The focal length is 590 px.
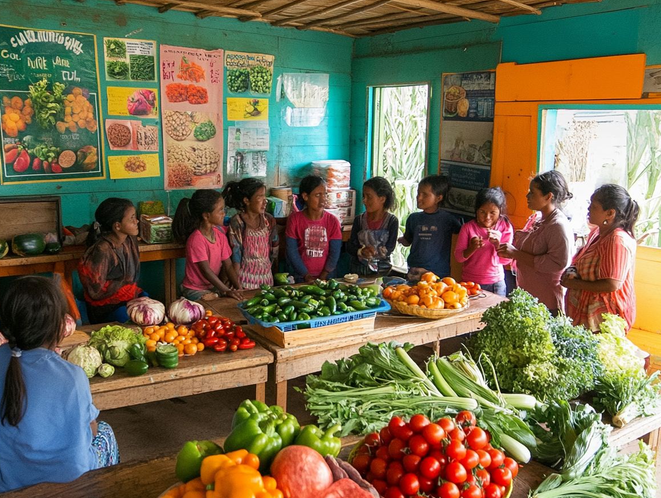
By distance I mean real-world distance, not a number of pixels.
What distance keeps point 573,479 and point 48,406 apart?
2061 mm

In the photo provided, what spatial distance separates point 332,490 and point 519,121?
183 inches

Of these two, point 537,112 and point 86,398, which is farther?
point 537,112

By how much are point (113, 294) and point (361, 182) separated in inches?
154

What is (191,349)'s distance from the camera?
3537 mm

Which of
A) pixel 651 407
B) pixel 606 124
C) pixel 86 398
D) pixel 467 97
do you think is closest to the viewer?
pixel 86 398

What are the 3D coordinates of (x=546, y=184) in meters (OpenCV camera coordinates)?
(1.73, -0.52, 4.77)

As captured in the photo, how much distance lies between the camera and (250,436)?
1849 mm

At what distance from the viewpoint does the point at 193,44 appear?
257 inches

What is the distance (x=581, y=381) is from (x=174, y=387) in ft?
7.25

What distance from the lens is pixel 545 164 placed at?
5.49m

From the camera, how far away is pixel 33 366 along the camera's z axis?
2.29m

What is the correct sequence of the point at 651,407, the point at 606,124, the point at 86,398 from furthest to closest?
1. the point at 606,124
2. the point at 651,407
3. the point at 86,398

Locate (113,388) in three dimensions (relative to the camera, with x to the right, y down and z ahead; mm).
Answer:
(-1163, 748, 3152)

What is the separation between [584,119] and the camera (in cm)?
532

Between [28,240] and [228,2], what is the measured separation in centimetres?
296

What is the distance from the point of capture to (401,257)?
755 centimetres

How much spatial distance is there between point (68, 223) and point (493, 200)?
4.26 m

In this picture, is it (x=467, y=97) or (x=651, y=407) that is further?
(x=467, y=97)

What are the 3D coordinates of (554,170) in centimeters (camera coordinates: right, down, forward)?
(195, -69, 519)

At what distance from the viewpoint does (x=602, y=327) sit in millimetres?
3558

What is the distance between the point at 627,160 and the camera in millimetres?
5128

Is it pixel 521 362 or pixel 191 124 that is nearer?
pixel 521 362
